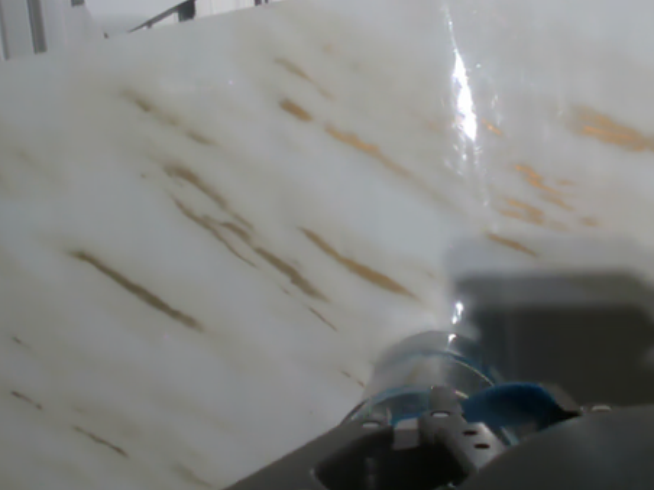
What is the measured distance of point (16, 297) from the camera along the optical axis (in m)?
0.41

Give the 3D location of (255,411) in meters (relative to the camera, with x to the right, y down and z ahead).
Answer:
(-0.041, 0.097, 0.385)

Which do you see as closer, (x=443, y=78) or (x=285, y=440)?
(x=443, y=78)

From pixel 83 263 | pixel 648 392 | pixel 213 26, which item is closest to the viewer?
pixel 648 392

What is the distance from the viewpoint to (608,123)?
0.33 meters

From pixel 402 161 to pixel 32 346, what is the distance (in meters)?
0.25

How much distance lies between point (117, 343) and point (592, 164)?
288 millimetres

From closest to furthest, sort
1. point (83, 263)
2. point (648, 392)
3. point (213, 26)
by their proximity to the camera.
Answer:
point (648, 392) < point (213, 26) < point (83, 263)

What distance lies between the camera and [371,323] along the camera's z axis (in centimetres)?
36.5

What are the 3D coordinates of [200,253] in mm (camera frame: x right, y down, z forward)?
(-72, 5, 383)

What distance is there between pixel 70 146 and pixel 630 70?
0.31m

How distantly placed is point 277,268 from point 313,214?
37 mm

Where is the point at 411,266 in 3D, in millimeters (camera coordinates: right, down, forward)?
(47, 12, 358)

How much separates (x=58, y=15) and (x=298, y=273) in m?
0.20

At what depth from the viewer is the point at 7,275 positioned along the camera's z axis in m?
0.41

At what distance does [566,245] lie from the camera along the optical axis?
1.111ft

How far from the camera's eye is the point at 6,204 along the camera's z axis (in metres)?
0.41

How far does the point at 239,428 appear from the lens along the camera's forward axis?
0.39 metres

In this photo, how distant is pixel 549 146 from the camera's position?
336 mm

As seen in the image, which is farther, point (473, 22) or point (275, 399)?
point (275, 399)

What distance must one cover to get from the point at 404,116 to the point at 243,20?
10.3 cm

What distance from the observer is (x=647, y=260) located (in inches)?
13.01

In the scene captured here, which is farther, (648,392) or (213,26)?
(213,26)
